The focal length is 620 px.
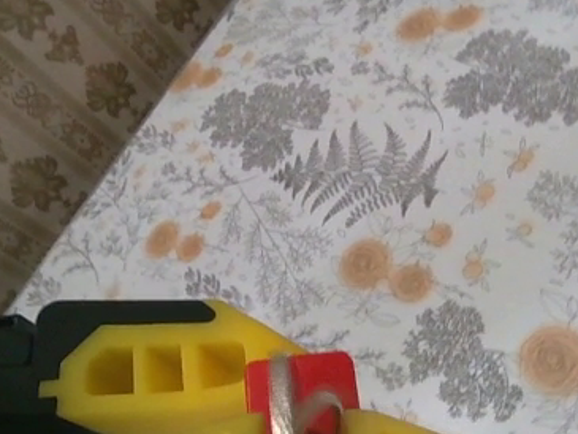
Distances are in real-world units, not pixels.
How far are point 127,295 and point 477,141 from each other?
1.087ft

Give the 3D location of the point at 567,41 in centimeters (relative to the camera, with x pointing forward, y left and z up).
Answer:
(45.9, -21.0, 13.2)

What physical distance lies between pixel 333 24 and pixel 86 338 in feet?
1.75

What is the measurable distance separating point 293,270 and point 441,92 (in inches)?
7.33

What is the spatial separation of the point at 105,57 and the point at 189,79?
11.7cm

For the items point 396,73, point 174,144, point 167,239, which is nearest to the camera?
point 396,73

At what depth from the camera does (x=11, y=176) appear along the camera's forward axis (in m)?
0.69

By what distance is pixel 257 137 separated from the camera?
0.58m

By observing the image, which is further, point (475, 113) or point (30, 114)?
point (30, 114)

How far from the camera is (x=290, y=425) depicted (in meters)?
0.09

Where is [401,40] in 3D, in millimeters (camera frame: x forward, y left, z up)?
(553, -102, 159)

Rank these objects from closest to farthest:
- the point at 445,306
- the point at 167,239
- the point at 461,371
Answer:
the point at 461,371, the point at 445,306, the point at 167,239

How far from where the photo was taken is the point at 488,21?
51.1 centimetres

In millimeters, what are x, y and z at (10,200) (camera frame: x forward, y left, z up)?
(699, 315, 19)

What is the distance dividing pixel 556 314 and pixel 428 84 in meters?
0.23

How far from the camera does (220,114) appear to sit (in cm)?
63.3

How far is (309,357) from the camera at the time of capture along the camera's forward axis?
0.12 meters

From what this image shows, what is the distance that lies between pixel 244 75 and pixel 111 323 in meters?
0.54

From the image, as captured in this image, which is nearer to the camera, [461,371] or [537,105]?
[461,371]

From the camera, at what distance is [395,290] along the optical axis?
0.43 meters

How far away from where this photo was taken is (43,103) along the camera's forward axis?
69.6 cm

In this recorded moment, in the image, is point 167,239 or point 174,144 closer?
point 167,239

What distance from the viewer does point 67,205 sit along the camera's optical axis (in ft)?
2.46
